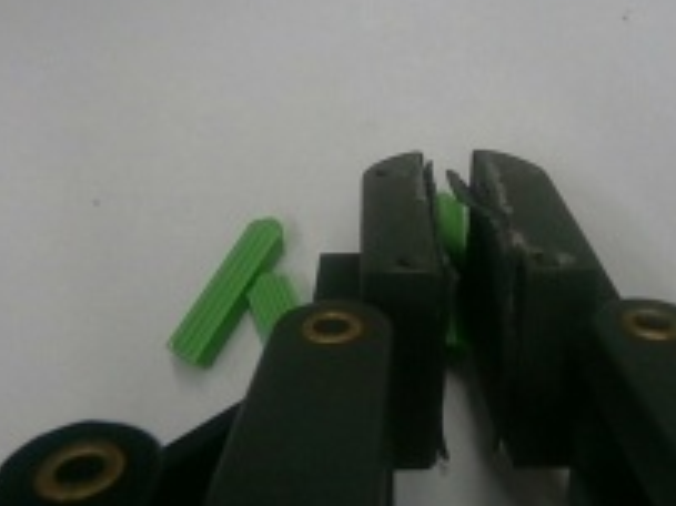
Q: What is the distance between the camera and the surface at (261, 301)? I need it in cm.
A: 10.9 cm
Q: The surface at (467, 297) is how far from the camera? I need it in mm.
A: 92 mm
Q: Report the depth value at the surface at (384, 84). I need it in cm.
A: 12.9 cm
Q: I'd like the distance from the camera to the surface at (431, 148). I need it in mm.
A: 121 mm
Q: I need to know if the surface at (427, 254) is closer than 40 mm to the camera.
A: no
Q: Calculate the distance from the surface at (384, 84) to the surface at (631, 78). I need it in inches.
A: 1.7 in
